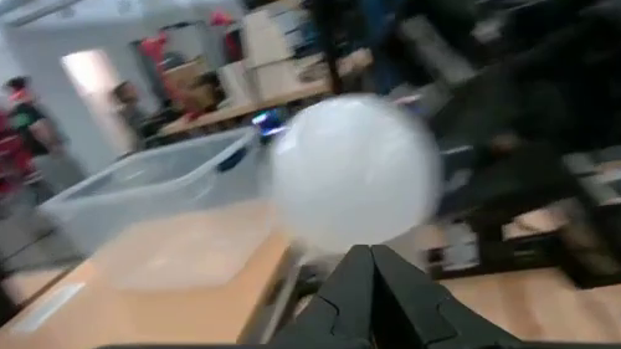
Which of these two is further from the camera: the spot at [563, 293], the spot at [545, 92]? the spot at [563, 293]
I want to know how far the spot at [442, 116] is from the camera. 220 mm
Tell me the distance between the camera and the spot at [491, 152]. 207 mm
How far off is the spot at [98, 250] from whoever took this picture? 939 mm
Between the spot at [545, 92] and the spot at [442, 116], what's the distance? 54 mm
